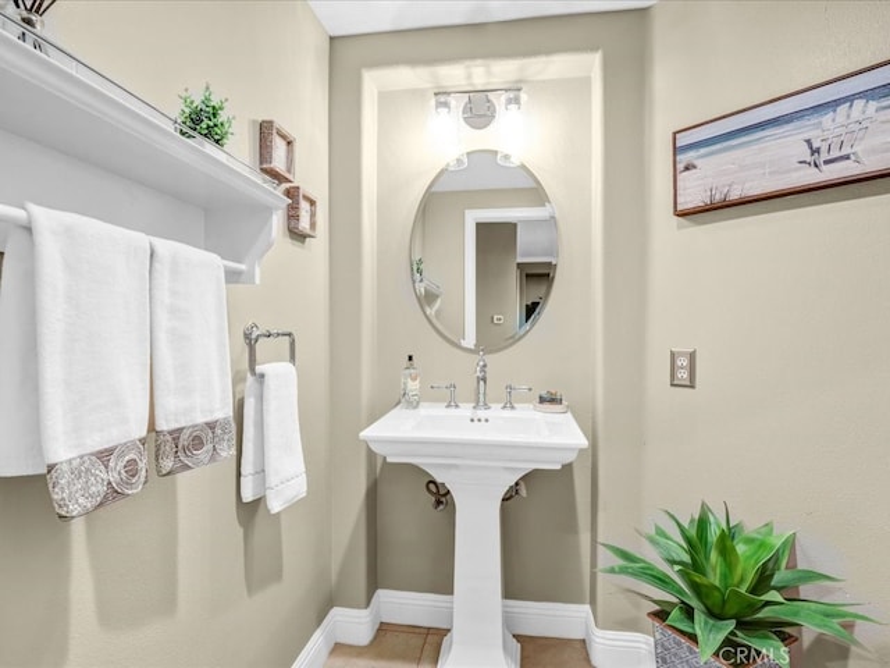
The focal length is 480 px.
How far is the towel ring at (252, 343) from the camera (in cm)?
136.1
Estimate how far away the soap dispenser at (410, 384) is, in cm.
202.5
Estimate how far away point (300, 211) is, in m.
1.63
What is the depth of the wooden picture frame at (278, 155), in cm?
143.7
